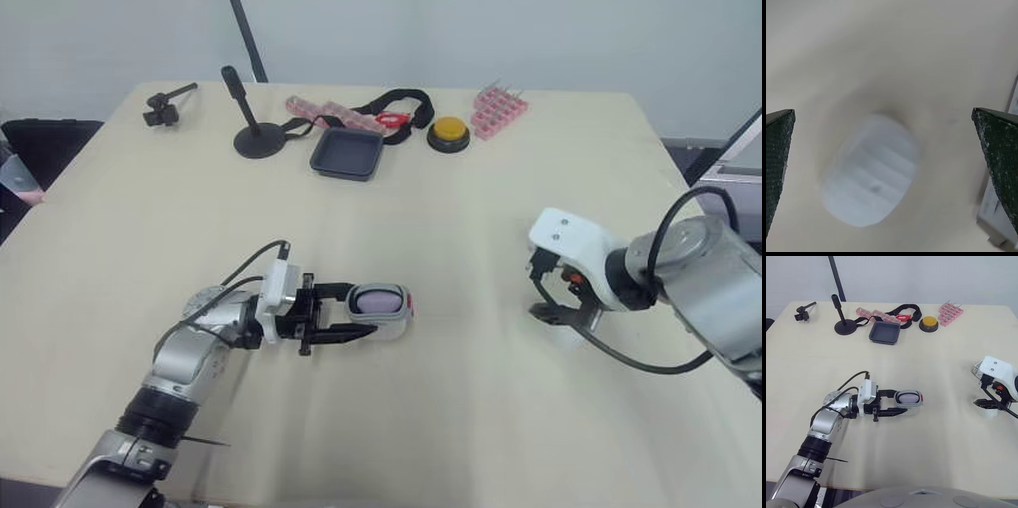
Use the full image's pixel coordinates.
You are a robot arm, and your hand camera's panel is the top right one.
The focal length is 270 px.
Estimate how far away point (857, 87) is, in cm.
14.8
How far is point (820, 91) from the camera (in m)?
0.15
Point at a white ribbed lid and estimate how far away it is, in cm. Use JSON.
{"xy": [871, 170], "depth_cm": 14.5}
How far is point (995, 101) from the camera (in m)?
0.16
